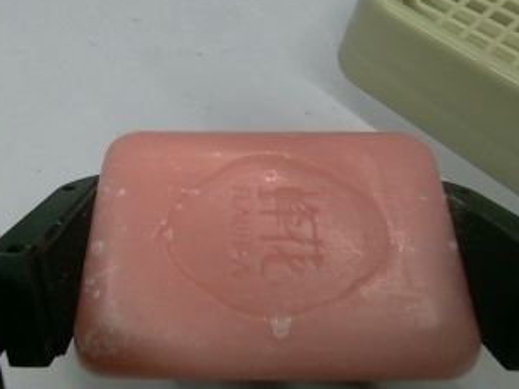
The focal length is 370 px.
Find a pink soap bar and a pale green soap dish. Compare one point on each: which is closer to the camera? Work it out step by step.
Pink soap bar: at (273, 271), depth ≈ 6.8 cm
Pale green soap dish: at (468, 48), depth ≈ 10.8 cm
Compare the depths: 6.8 < 10.8
Closer: pink soap bar
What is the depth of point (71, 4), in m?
0.175
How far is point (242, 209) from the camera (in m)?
0.073
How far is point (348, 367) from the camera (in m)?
0.063
